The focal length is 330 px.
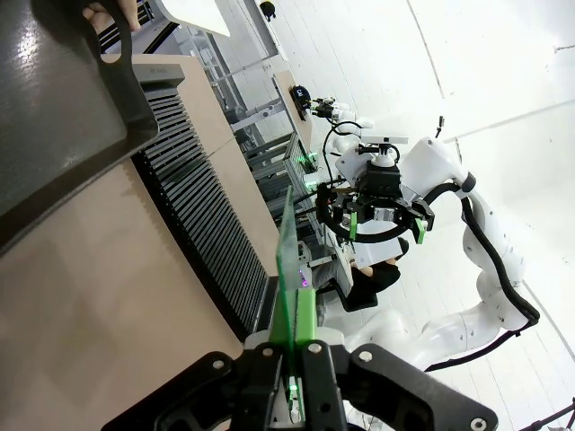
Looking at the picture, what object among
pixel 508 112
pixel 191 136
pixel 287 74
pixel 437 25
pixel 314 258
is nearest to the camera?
pixel 191 136

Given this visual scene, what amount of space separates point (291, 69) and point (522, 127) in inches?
127.07

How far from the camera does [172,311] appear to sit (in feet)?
1.23

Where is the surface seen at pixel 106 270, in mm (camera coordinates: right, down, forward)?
(-185, 52, 295)

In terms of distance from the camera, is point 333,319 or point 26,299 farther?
point 333,319

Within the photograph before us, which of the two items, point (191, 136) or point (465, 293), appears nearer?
point (191, 136)

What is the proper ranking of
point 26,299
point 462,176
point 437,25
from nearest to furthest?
1. point 26,299
2. point 462,176
3. point 437,25

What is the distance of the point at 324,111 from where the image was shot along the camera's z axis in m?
2.36

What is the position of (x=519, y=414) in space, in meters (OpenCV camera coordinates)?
(2.103, 1.759, 2.016)

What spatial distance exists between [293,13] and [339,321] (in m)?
3.61

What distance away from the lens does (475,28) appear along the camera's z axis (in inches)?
119.96

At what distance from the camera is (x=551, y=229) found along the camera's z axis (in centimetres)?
336.4

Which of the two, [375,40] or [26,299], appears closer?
[26,299]

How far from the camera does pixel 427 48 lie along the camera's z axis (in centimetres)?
330.4

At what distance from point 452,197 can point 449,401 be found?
15.730ft

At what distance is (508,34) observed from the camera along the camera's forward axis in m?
2.97

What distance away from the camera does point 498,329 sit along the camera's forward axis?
0.67 meters

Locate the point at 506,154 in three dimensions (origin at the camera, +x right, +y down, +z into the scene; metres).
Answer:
(3.054, -0.911, 3.774)

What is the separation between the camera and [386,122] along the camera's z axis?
151.62 inches

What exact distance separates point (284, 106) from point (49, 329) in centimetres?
205.6

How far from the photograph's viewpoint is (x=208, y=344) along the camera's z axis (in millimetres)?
422

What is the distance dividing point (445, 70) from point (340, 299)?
301.5cm

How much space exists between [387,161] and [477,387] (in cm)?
309.3
